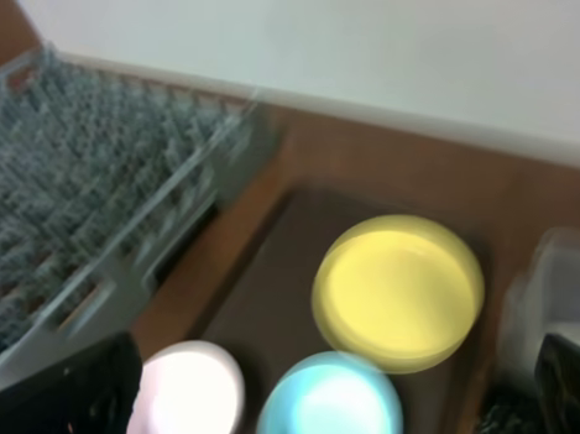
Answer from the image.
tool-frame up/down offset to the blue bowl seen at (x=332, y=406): 267 mm down.
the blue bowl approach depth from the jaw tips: 218 mm.
